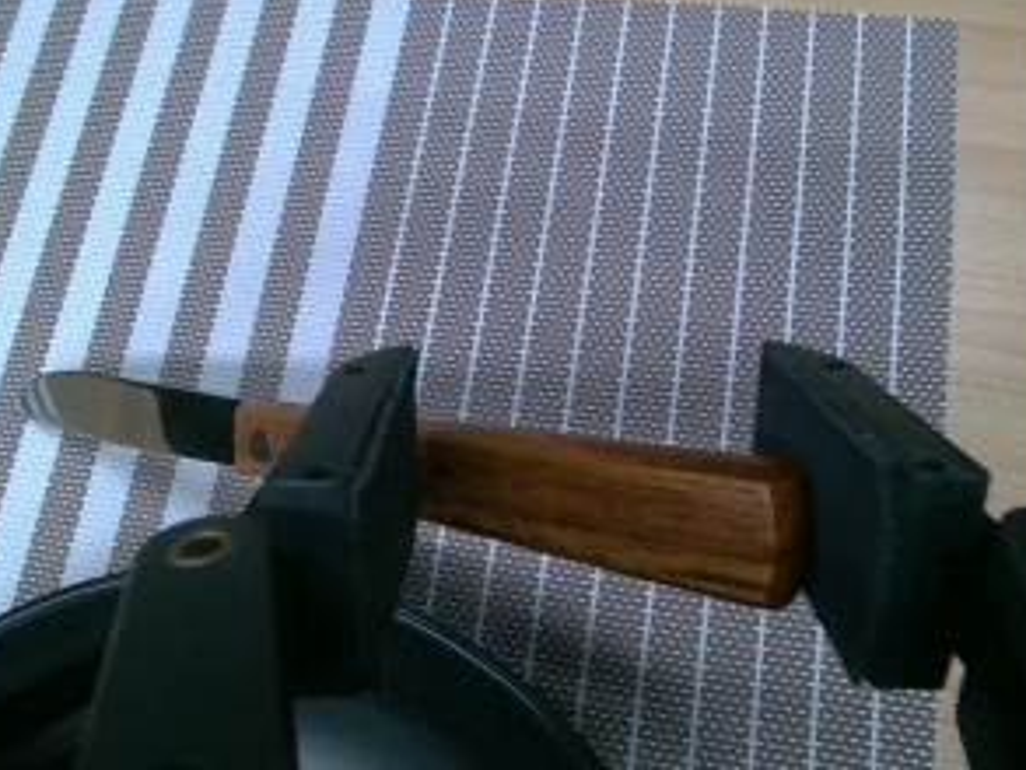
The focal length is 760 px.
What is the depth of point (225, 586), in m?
0.063
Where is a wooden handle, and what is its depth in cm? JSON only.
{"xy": [681, 516], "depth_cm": 8.7}
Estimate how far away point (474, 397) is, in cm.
19.1
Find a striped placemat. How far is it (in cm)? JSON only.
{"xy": [239, 180], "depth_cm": 21.3}
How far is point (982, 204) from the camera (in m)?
0.192
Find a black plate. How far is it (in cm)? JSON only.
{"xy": [449, 715], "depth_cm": 15.7}
